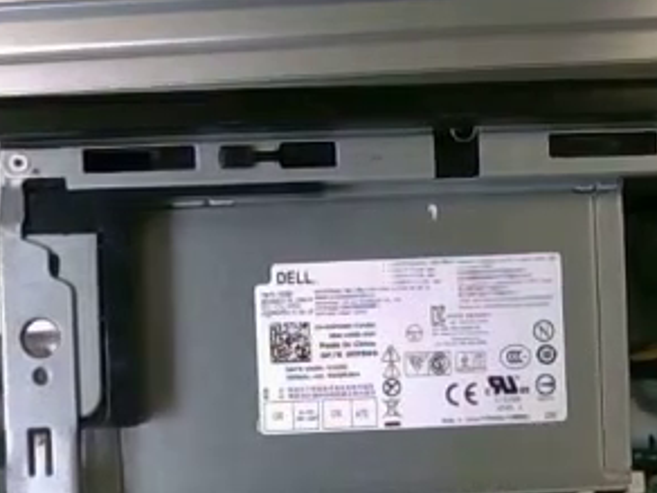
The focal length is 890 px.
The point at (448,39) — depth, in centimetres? Maybe 39.8 centimetres.
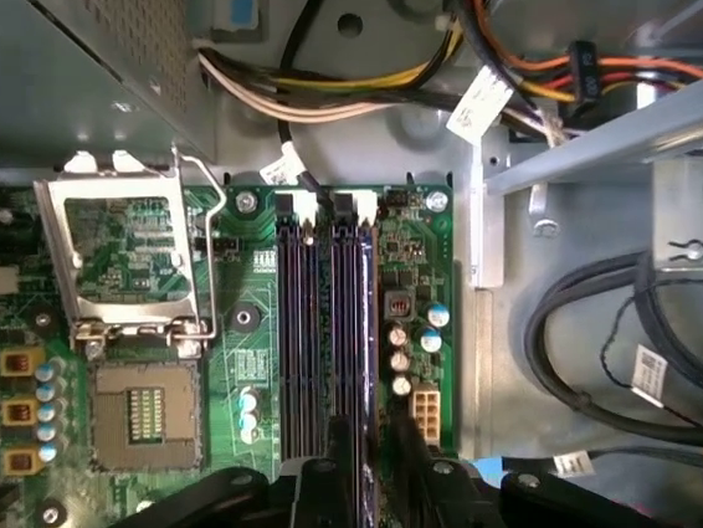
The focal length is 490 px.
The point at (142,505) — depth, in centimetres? Maybe 17.9 centimetres.
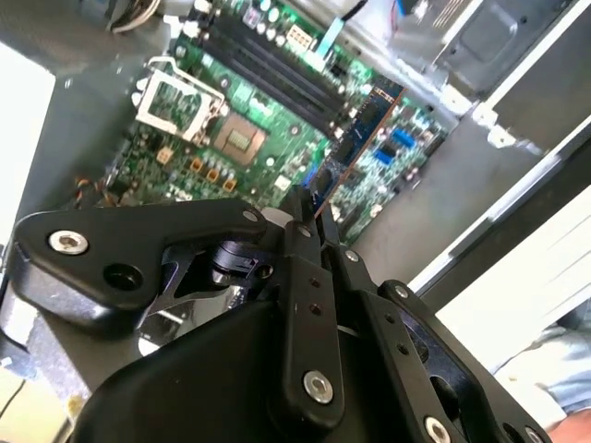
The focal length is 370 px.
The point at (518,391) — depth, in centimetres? Maybe 77.4 centimetres.
